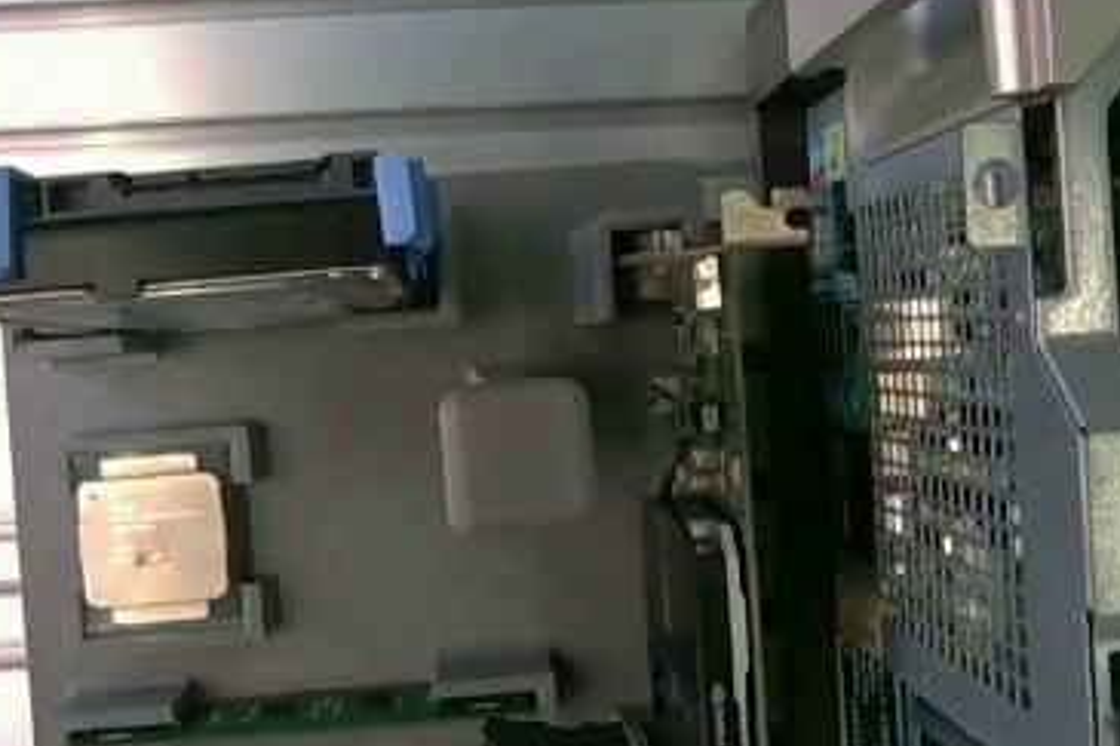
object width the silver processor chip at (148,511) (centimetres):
4.2
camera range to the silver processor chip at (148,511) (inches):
14.0
